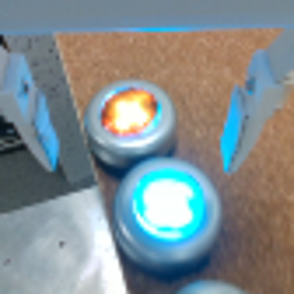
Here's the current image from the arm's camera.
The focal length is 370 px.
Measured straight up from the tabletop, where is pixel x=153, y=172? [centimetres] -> 4.2 centimeters
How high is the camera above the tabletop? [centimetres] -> 24.9 centimeters
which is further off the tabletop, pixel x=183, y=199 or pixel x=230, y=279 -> pixel x=183, y=199
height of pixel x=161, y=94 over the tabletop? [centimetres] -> 3.7 centimeters
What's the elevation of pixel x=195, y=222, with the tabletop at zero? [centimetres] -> 4.0 centimeters
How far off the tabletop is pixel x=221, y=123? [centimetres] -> 0.0 centimeters
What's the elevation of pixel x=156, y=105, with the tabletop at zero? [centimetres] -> 4.1 centimeters
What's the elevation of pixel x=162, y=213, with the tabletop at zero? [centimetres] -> 4.3 centimeters
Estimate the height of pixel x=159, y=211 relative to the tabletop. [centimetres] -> 4.4 centimeters
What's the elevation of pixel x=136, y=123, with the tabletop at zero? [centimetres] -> 4.1 centimeters
